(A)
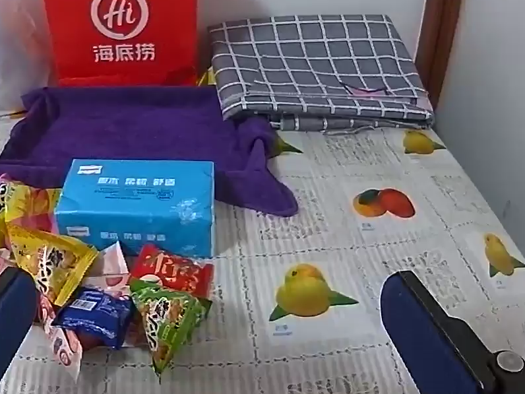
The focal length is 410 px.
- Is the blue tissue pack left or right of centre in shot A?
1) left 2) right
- 1)
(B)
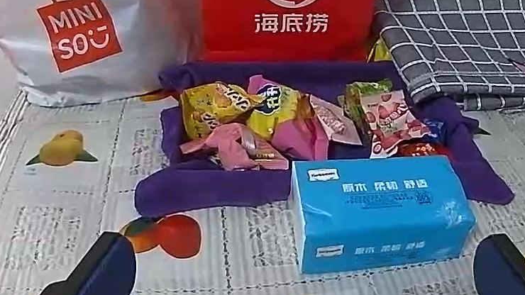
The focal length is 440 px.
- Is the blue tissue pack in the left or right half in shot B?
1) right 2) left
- 1)
